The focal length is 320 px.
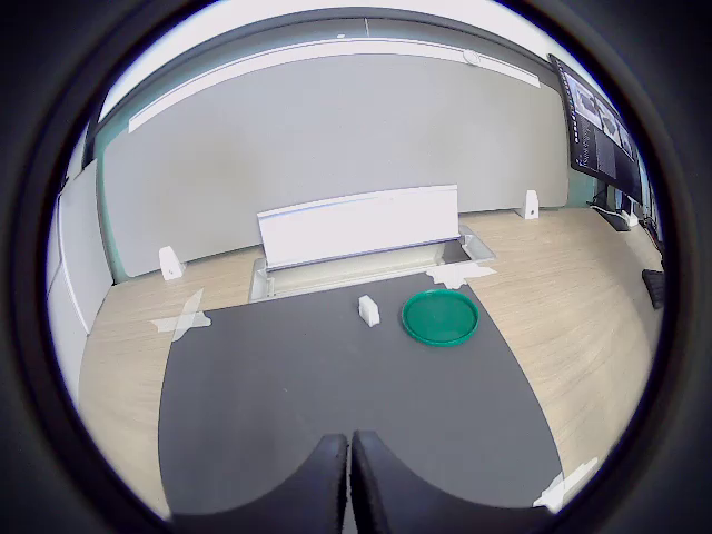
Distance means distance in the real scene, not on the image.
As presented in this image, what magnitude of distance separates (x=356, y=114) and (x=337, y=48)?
125mm

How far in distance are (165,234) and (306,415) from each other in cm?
39.4

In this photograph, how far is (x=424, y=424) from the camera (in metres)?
0.231

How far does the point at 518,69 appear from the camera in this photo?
0.337m

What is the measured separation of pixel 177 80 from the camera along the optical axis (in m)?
0.285

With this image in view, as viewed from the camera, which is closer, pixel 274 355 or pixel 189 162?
pixel 274 355

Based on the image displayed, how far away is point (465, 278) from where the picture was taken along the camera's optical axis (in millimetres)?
389

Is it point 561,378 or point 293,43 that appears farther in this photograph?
point 293,43

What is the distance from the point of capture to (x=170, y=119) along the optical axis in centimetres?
31.9

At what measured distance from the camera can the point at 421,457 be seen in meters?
0.204

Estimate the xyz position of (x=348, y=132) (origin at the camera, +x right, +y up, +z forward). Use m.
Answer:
(-0.015, 0.203, 0.405)

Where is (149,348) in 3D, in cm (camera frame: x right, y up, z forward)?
(-29.5, -10.3, 32.1)

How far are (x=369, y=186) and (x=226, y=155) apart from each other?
22.7 centimetres

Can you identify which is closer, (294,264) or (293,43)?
(293,43)

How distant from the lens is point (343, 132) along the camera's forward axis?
40.4cm

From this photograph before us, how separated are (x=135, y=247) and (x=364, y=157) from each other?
451 millimetres

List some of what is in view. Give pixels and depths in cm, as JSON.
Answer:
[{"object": "lid", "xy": [439, 316], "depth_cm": 33.6}]

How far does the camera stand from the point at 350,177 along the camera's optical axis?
0.446 metres
